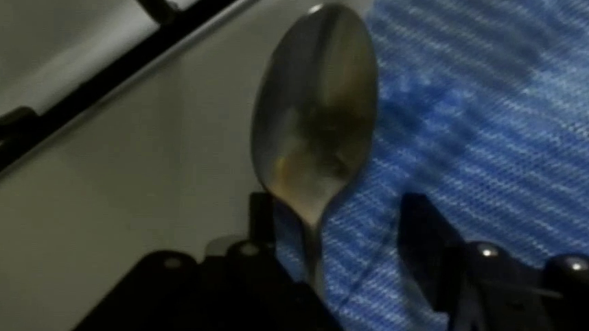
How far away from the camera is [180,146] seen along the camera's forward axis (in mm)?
162

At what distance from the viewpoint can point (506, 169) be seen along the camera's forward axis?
0.166 metres

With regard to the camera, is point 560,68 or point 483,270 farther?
point 560,68

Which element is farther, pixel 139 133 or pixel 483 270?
pixel 139 133

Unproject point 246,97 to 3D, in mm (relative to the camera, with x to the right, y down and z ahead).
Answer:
(-16, -22, 161)

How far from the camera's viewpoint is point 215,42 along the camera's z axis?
154 millimetres

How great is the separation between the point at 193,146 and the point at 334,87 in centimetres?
5.0

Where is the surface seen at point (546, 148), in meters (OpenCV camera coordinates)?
(0.078, -0.005, 0.167)

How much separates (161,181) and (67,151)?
0.032 meters

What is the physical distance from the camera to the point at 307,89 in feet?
0.488

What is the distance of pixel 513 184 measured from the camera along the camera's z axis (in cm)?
16.7

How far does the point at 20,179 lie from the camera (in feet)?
0.516

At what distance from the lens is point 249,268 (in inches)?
4.53

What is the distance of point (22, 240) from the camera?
0.164 meters

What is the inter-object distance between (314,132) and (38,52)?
0.094m

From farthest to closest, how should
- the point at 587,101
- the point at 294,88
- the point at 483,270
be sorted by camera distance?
the point at 587,101 → the point at 294,88 → the point at 483,270

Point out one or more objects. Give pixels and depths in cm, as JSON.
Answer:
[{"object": "grey metal spoon", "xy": [315, 133], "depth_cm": 15.1}, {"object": "blue striped cloth", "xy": [522, 147], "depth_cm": 16.7}]

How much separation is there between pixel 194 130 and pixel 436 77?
0.078 m
